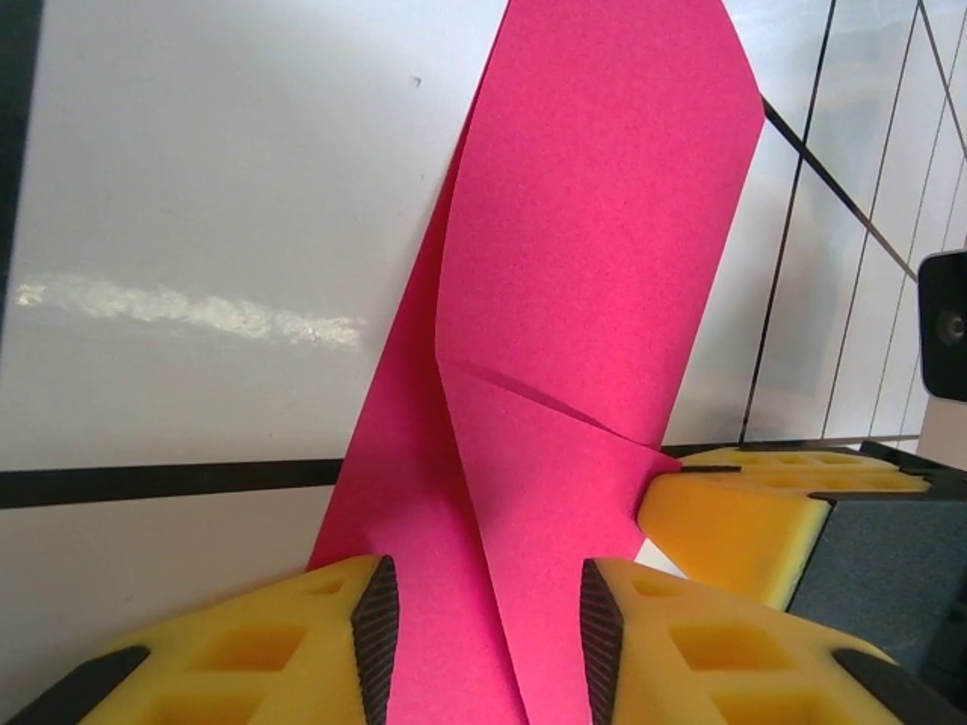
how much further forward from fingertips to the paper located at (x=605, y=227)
55 mm
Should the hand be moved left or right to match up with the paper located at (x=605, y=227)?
right
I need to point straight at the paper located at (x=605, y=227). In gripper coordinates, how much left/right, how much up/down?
right 24 mm, then up 43 mm
